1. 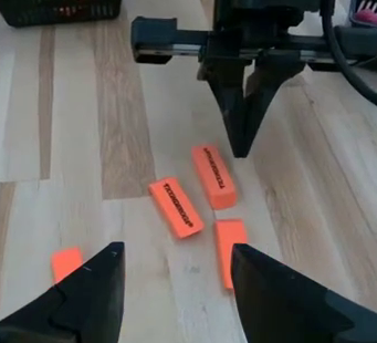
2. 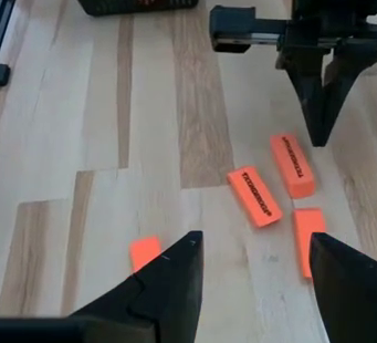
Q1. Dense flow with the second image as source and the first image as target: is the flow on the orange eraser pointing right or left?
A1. left

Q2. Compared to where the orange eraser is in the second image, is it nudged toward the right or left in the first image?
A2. left

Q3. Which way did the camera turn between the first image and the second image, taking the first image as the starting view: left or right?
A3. left

